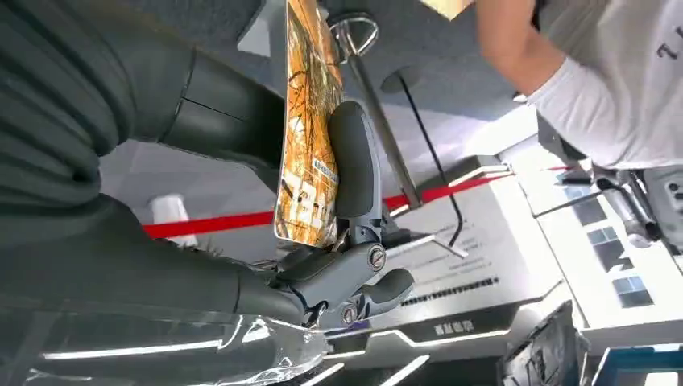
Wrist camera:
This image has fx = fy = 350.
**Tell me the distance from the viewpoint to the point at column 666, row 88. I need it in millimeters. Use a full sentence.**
From the viewpoint of this photo, the point at column 666, row 88 is 579 mm away.

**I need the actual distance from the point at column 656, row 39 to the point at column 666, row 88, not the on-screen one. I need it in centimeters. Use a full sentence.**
The point at column 666, row 88 lies at a distance from the point at column 656, row 39 of about 8.3 cm.

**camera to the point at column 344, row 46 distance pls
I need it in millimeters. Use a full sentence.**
Relative to the camera, the point at column 344, row 46 sits at a depth of 1701 mm.

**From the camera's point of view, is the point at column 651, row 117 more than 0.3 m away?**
Yes

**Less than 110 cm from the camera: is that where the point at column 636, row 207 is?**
No

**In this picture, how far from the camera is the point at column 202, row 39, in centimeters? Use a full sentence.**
From the lens, the point at column 202, row 39 is about 141.2 cm away.

